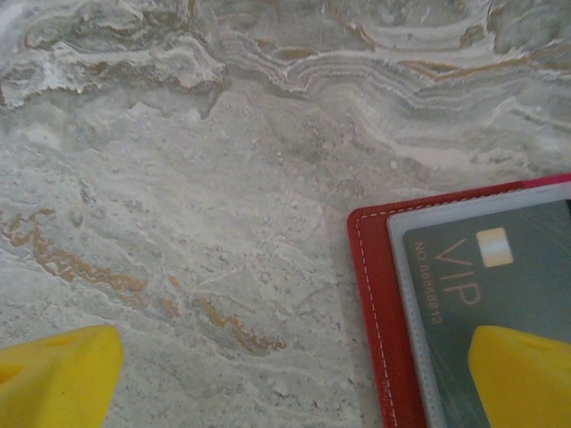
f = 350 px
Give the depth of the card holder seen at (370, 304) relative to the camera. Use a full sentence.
The camera's distance to the card holder seen at (370, 304) comes out to 11.4 cm.
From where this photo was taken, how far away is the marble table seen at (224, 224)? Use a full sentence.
Along the camera's viewing axis, the marble table seen at (224, 224) is 12.7 cm out.
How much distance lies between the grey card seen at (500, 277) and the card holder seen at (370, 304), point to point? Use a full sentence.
The distance of the grey card seen at (500, 277) from the card holder seen at (370, 304) is about 4.0 cm.
